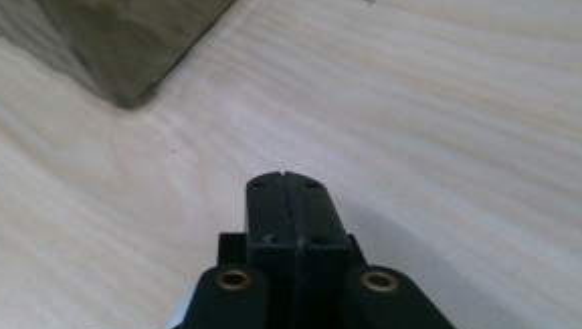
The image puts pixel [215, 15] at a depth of 16.4cm.
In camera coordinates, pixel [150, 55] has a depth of 14.5cm.
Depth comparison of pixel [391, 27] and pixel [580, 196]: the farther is pixel [391, 27].
